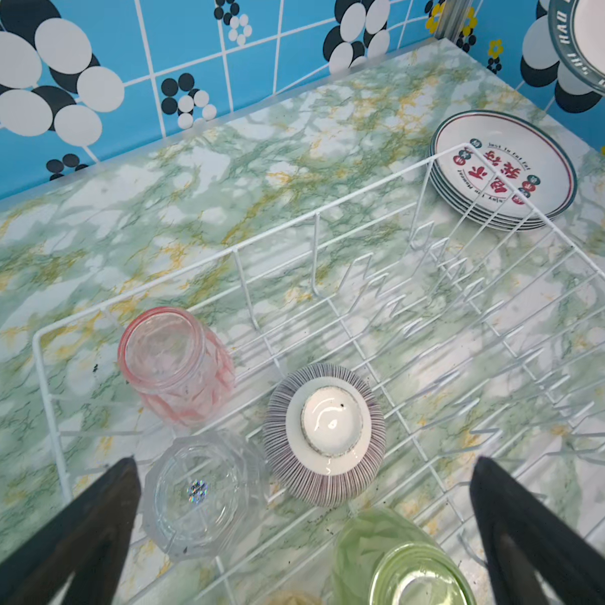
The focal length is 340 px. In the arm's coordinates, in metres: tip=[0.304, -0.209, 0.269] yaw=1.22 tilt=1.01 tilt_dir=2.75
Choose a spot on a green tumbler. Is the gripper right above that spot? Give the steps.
Green tumbler: at (394, 568)
Spot straight below the gripper: (282, 493)
Gap right in the picture ≈ 0.064 m
Gap up in the picture ≈ -0.037 m
Picture right, in the arm's axes = (cos(yaw), sin(yaw)) = (cos(1.22), sin(1.22)) = (0.344, 0.939)
Picture up, in the arm's axes = (-sin(yaw), cos(yaw)) = (-0.939, 0.344)
Move = gap right × picture right + gap up × picture up = 0.064 × (0.344, 0.939) + (-0.037) × (-0.939, 0.344) = (0.057, 0.047) m
New position = tip + move = (0.304, -0.209) + (0.057, 0.047) = (0.361, -0.162) m
Length of the move = √(0.057² + 0.047²) = 0.074 m
Lined up (within 0.02 m)? 0.074 ≥ 0.02, so no
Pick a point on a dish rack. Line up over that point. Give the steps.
Dish rack: at (511, 360)
Spot straight below the gripper: (282, 493)
Gap right in the picture ≈ 0.258 m
Gap up in the picture ≈ 0.120 m
Picture right, in the arm's axes = (cos(yaw), sin(yaw)) = (cos(1.22), sin(1.22)) = (0.344, 0.939)
Picture up, in the arm's axes = (-sin(yaw), cos(yaw)) = (-0.939, 0.344)
Move = gap right × picture right + gap up × picture up = 0.258 × (0.344, 0.939) + 0.120 × (-0.939, 0.344) = (-0.024, 0.284) m
New position = tip + move = (0.304, -0.209) + (-0.024, 0.284) = (0.280, 0.075) m
Length of the move = √((-0.024)² + 0.284²) = 0.285 m
Already lined up (within 0.02 m)? 0.285 ≥ 0.02, so no
